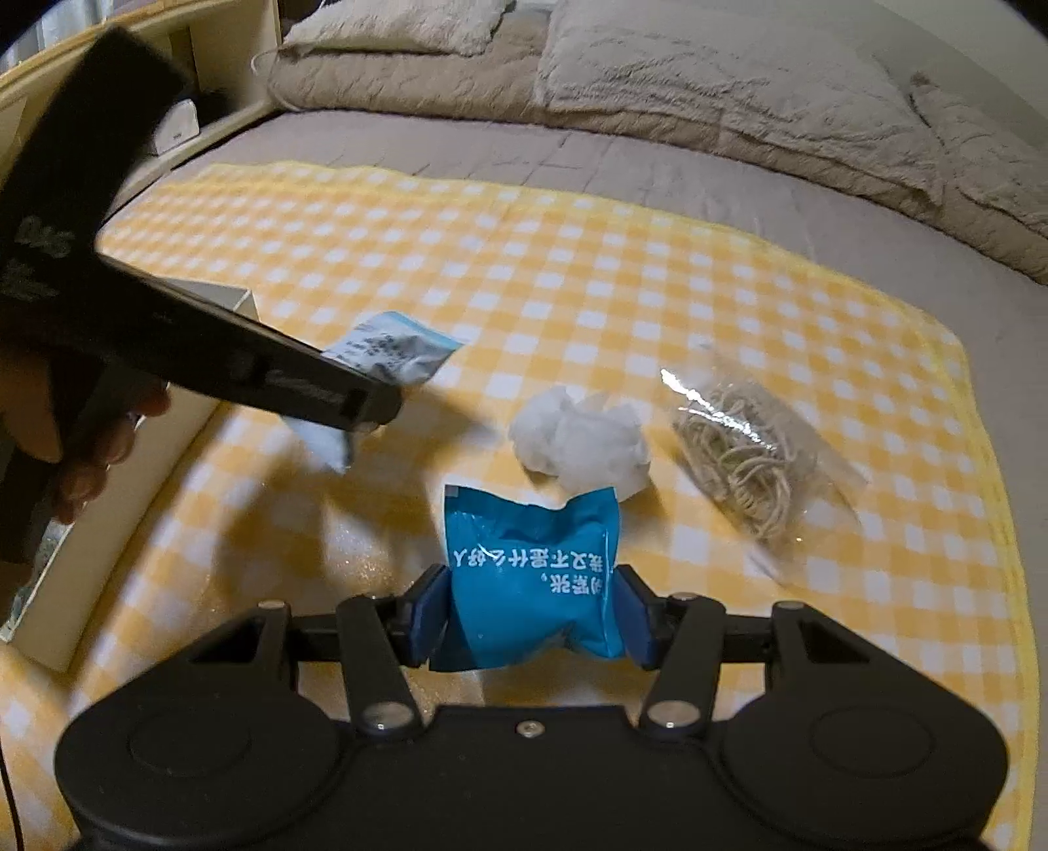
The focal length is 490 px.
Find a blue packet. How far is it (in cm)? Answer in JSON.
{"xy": [529, 568], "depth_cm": 13.0}
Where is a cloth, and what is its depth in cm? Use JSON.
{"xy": [576, 290], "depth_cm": 34.7}
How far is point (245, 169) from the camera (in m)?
0.486
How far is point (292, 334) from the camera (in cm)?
31.6
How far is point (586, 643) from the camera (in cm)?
12.9
